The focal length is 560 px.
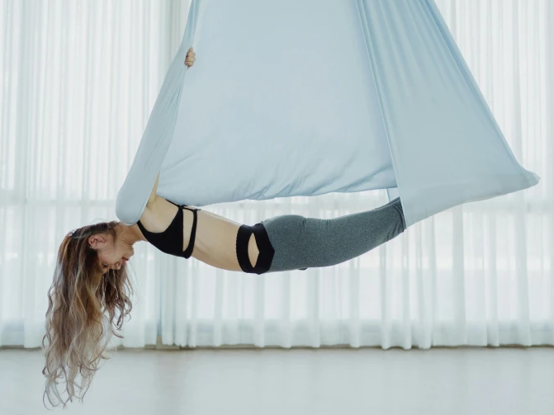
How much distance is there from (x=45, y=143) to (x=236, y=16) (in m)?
2.26

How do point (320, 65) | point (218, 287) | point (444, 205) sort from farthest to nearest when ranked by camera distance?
point (218, 287)
point (320, 65)
point (444, 205)

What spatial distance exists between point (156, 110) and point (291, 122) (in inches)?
27.6

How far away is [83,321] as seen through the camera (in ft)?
7.62

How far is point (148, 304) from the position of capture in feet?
13.6

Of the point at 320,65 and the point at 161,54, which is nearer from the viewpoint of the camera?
the point at 320,65

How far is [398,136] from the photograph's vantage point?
2.16 metres

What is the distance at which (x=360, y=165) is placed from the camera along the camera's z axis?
2515 millimetres

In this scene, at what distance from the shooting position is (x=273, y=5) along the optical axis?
2505 millimetres

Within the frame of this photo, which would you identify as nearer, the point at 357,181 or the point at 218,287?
the point at 357,181

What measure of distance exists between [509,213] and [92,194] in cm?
314

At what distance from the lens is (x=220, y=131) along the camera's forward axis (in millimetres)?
2498

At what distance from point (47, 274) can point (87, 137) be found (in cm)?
104

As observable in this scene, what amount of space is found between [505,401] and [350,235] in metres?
1.56

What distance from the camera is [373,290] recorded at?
168 inches

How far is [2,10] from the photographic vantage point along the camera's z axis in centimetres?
410

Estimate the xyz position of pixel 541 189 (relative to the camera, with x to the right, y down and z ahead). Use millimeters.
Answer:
(2034, -140, 4378)

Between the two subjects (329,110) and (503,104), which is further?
(503,104)

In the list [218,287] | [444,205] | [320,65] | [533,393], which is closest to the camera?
[444,205]

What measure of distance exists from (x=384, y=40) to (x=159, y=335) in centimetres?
285

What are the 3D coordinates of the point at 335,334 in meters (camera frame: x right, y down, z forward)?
(0.43, 0.94, 4.19)

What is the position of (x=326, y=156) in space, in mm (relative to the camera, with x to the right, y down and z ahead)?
(223, -230, 2542)

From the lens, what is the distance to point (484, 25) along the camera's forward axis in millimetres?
4320
